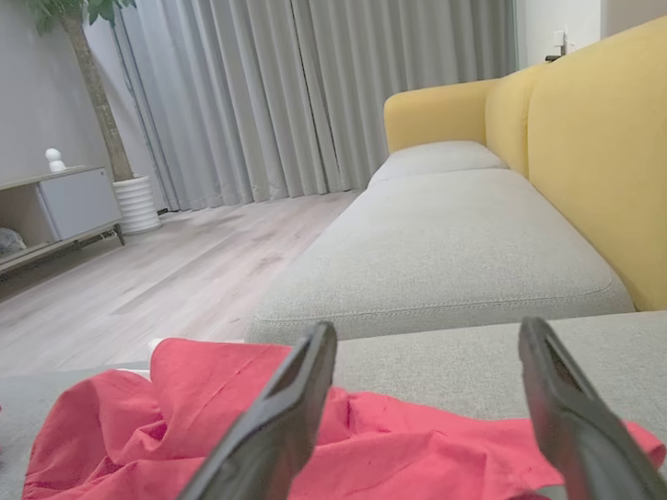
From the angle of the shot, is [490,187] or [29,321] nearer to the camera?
[490,187]

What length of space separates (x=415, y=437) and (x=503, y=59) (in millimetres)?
3626

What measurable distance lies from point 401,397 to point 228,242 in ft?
8.037

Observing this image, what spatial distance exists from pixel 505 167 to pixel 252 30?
2.608 metres

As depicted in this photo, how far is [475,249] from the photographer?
2.248ft

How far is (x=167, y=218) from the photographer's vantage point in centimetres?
389.1

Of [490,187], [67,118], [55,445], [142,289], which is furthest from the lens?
[67,118]

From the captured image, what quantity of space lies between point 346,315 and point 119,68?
3.954 metres

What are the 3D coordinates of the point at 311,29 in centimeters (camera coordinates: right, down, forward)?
(-13.8, -159.7, 356.1)

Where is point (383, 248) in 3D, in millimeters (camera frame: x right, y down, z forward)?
(86, -3, 776)

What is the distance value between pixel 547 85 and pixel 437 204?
53.3 cm

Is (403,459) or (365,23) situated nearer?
(403,459)

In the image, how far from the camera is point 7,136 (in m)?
2.910

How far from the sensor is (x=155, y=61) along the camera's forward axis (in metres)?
3.876

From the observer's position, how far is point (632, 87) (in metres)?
0.629

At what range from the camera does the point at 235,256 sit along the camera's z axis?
238.1 cm

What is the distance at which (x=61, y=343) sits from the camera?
1696mm

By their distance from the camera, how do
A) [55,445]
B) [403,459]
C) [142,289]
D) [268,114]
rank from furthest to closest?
[268,114]
[142,289]
[55,445]
[403,459]

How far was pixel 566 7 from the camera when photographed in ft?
6.280

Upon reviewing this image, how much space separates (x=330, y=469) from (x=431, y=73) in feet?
11.778

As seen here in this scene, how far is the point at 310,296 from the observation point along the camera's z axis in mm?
672

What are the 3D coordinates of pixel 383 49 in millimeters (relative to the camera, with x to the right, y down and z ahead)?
(380, -1471, 3481)
